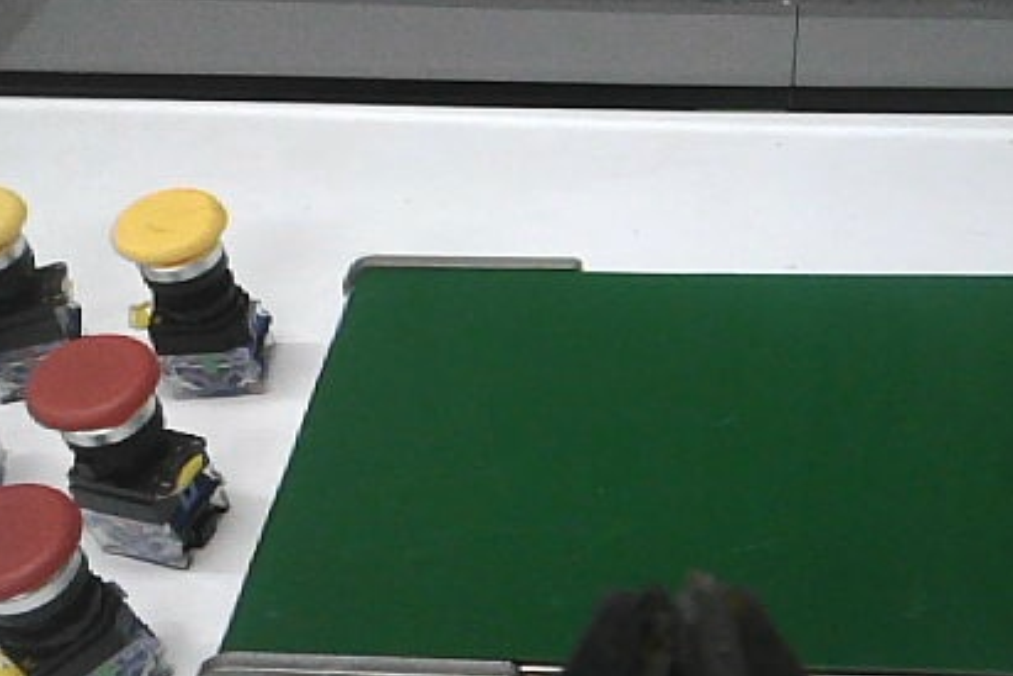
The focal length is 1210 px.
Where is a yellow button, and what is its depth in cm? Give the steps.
Location: (173, 225)
Endpoints: (114, 228), (223, 228)
Span in the image = 223 − 114 = 109 px
Real span ≈ 3.6 cm
Distance = focal length × real span ÷ span in the image = 1210 × 3.6 ÷ 109 = 40.0 cm
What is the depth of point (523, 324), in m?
0.385
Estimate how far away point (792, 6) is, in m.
0.548
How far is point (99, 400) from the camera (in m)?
0.355
